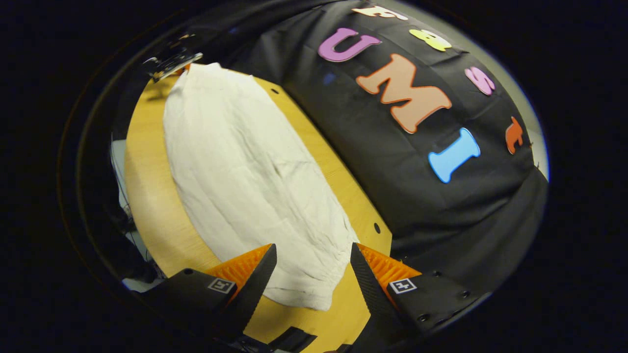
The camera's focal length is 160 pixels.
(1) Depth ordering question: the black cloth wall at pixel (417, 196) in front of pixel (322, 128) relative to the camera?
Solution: Yes.
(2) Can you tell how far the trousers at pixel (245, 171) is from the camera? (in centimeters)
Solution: 28.0 cm.
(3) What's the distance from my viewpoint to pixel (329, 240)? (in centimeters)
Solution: 34.0 cm.
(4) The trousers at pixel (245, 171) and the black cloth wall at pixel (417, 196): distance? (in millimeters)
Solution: 686 mm.
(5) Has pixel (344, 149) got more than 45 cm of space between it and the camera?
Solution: Yes.
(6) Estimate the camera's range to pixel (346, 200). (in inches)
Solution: 21.3 in.
